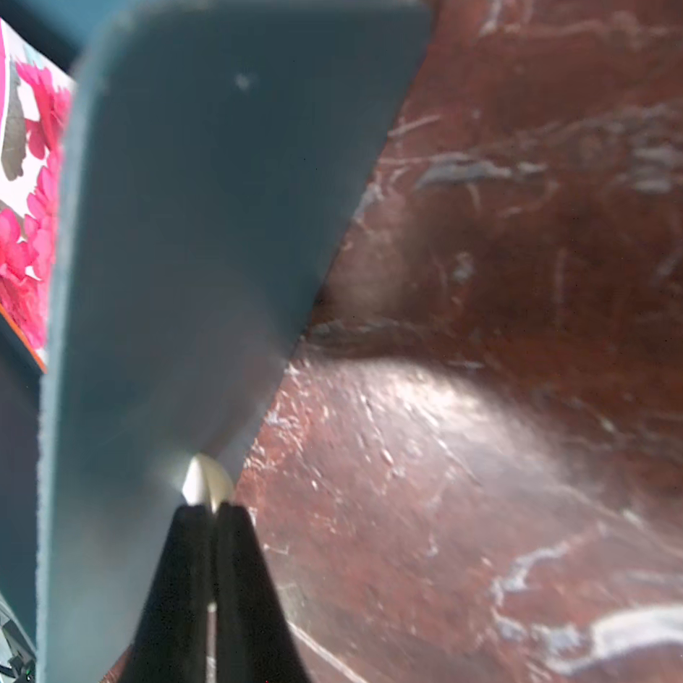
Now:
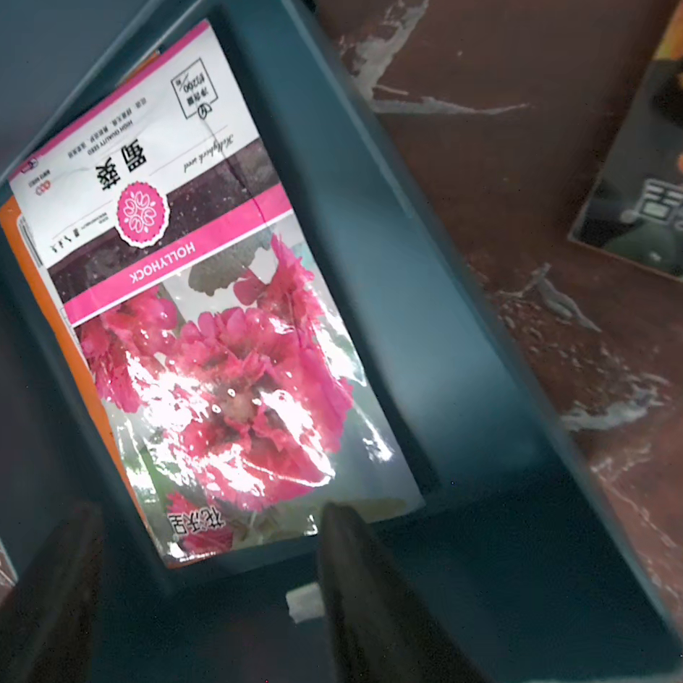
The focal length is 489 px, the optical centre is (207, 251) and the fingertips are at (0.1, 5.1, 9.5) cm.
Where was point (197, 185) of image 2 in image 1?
out of view
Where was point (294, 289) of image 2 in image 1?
[53, 101]
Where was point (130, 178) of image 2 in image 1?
out of view
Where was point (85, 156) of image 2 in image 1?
out of view
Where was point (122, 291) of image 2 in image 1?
out of view
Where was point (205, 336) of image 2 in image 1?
[40, 220]
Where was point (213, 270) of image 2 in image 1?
[11, 147]
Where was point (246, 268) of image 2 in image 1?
[24, 120]
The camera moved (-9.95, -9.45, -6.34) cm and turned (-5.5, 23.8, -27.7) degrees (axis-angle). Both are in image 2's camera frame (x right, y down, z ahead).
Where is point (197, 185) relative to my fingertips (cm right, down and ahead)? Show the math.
Same point in image 1: out of view, so can't triangulate
Estimated depth ≈ 18.4 cm
Right of the camera ≈ -0.4 cm
Down from the camera ≈ -2.3 cm
From the fingertips = (right, down, depth) - fingertips = (-0.4, -2.3, 18.4) - (0.1, 5.1, 9.5) = (-0.5, -7.4, 8.9) cm
Is that point where the fingertips would close? no
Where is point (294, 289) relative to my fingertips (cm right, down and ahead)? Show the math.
Same point in image 1: (53, 101)
Lens distortion: small
Without the rotation = (53, 101) rotated by (5.5, -23.8, 27.7) degrees = (-88, -118)
Disparity in y = -118 - 289 = -407 px
Pixels from centre = -118 - 251 = -369 px
Depth = (focal length * move down - pixels from centre * move ahead) / disparity = (489 * (-9.45) - (-369) * (-6.34)) / (-407) = (-4621.05 - 2339.46) / (-407) = -6960.51 / (-407) = 17.1 cm
Right of the camera = (x - centre x) * depth / focal length = (294 - 207) * 17.1 / 489 = 3.0 cm
Down from the camera = (y - centre y) * depth / focal length = (289 - 251) * 17.1 / 489 = 1.3 cm
From the fingertips = (right, down, depth) - fingertips = (3.0, 1.3, 17.1) - (0.1, 5.1, 9.5) = (2.9, -3.8, 7.6) cm
Is that point where the fingertips would close? no
